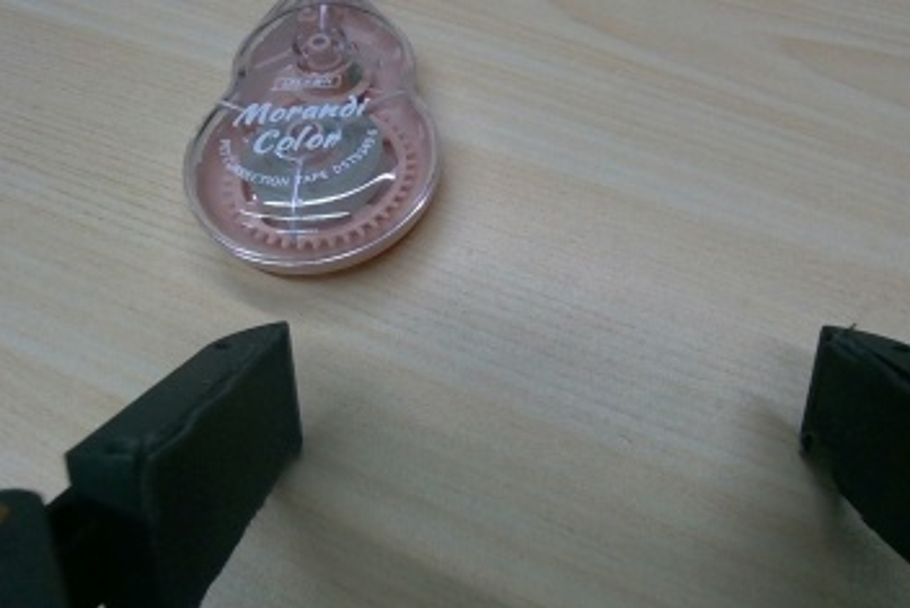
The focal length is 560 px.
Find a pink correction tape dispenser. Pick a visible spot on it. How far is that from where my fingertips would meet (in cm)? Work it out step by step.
Where the fingertips would meet: at (545, 342), depth ≈ 11.2 cm
Pink correction tape dispenser: at (314, 169), depth ≈ 10.8 cm
Ahead = object depth - fingertip depth = 10.8 - 11.2 = -0.4 cm
Right of the fingertips ≈ -4.5 cm
Down from the fingertips ≈ -3.3 cm
Distance = √(ahead² + right² + down²) = √((-0.4)² + (-4.5)² + (-3.3)²) = 5.6 cm
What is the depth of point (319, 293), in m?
0.113
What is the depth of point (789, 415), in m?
0.102
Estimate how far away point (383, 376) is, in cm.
10.5
